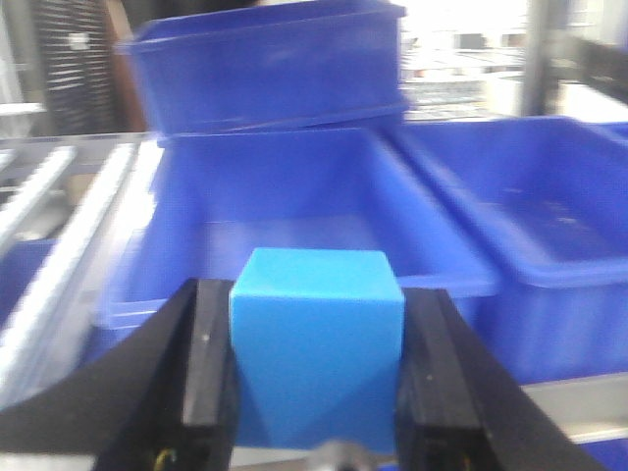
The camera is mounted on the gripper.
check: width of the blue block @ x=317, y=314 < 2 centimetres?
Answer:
no
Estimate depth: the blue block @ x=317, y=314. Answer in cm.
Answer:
9.8 centimetres
